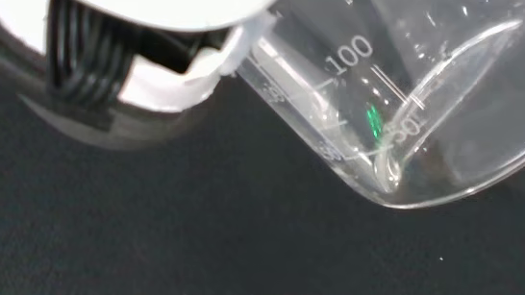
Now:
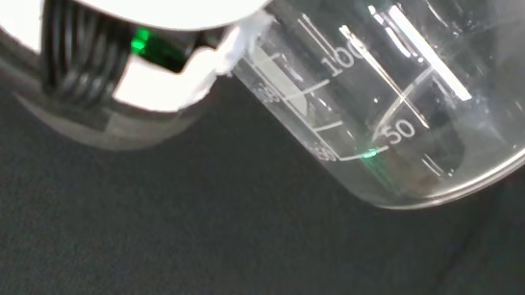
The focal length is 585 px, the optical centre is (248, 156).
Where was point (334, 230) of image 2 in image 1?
out of view
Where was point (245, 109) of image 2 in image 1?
[303, 204]
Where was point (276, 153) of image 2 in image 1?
[339, 255]
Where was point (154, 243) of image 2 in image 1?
out of view
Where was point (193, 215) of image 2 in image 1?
out of view
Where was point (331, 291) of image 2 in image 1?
out of view
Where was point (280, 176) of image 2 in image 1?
[344, 283]
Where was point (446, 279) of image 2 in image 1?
out of view
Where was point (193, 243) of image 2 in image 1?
out of view
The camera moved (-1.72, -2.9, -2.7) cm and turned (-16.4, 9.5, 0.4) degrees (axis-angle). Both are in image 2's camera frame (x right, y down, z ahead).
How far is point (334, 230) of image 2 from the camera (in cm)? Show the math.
Same point in image 1: out of view, so can't triangulate
Depth ≈ 29.8 cm
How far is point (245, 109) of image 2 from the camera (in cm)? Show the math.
Same point in image 1: (303, 204)
Lens distortion: small
Without the rotation = (303, 204) rotated by (16.4, -9.5, -0.4) degrees = (205, 34)
Shift in y = 34 - 109 = -75 px
Pixels from centre = 34 - 156 = -122 px
Depth = (focal length · move down - pixels from centre · move ahead) / shift = (585 · (-2.9) - (-122) · (-2.7)) / (-75) = (-1696.5 - 329.4) / (-75) = -2025.9 / (-75) = 27.0 cm
